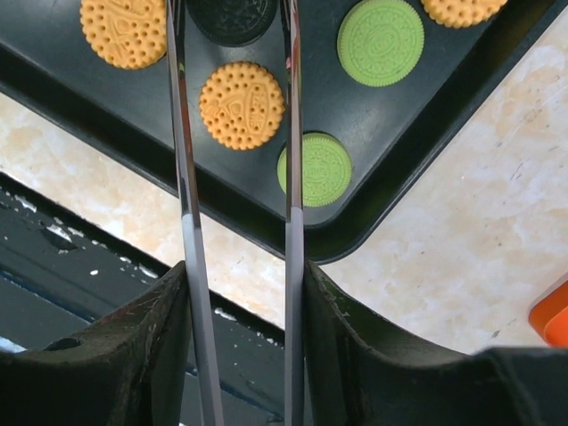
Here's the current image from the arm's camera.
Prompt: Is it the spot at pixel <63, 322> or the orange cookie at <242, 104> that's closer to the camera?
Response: the orange cookie at <242, 104>

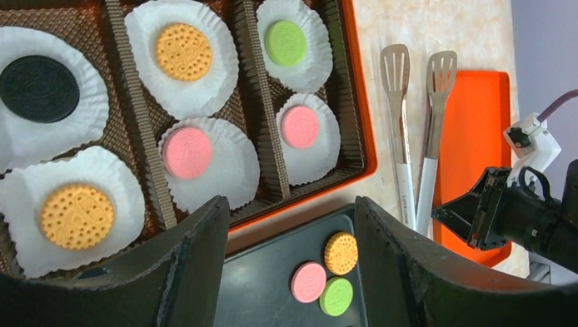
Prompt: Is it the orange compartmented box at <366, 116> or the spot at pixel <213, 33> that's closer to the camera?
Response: the spot at pixel <213, 33>

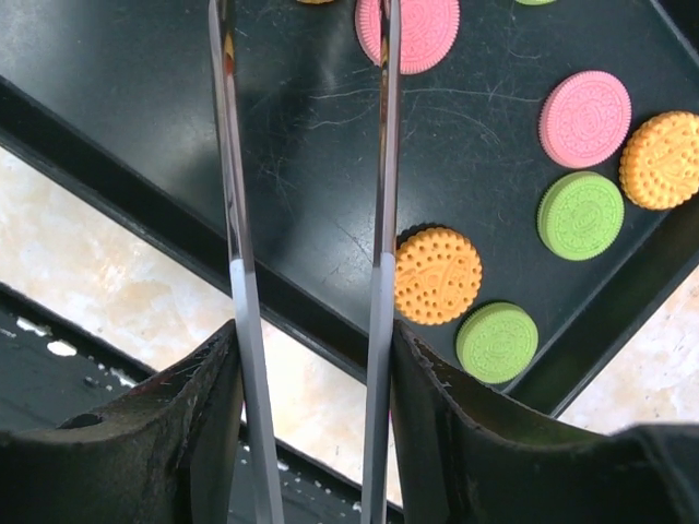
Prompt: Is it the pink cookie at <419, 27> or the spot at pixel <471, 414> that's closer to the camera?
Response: the spot at pixel <471, 414>

